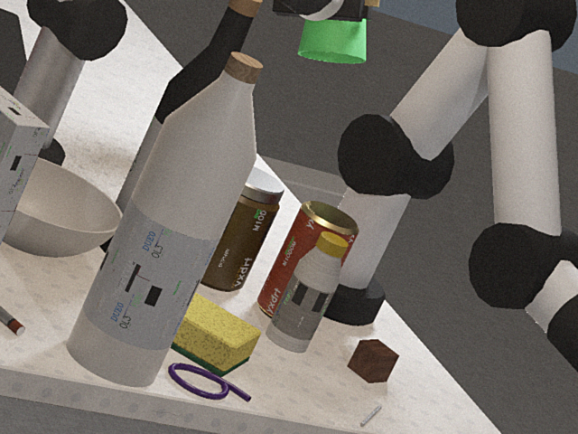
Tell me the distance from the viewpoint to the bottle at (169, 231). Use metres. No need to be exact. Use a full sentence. The distance from the camera to the bottle at (169, 231) is 1.9 m.
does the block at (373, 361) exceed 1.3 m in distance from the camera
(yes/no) Yes
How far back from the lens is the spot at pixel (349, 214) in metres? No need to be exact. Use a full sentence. The camera's distance to the spot at pixel (349, 214) comes out to 2.3 m.
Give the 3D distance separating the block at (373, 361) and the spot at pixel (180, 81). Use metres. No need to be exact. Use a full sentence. The distance of the block at (373, 361) from the spot at pixel (180, 81) is about 0.3 m.
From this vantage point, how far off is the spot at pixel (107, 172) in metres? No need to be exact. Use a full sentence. The camera is separated from the spot at pixel (107, 172) by 2.4 m.
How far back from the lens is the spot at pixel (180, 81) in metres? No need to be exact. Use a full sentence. Relative to the camera, the spot at pixel (180, 81) sits at a depth of 2.2 m.
